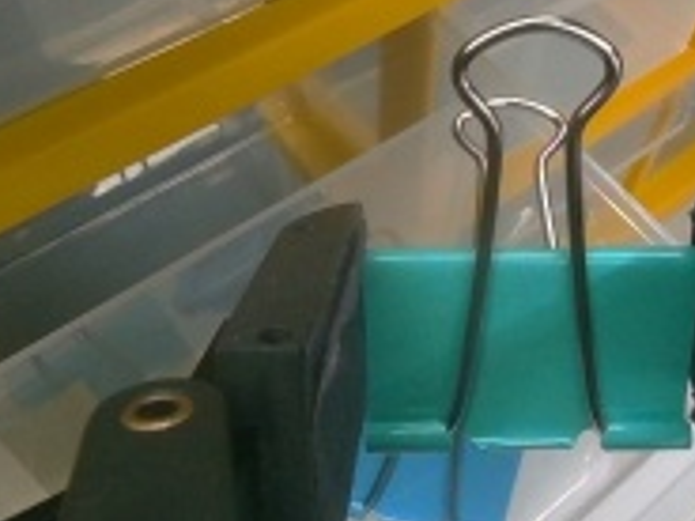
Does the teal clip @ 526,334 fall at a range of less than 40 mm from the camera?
no
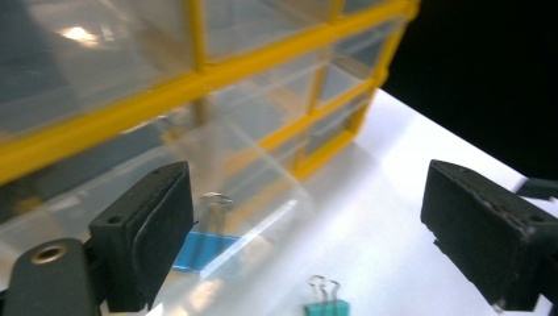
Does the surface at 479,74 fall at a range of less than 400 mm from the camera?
no
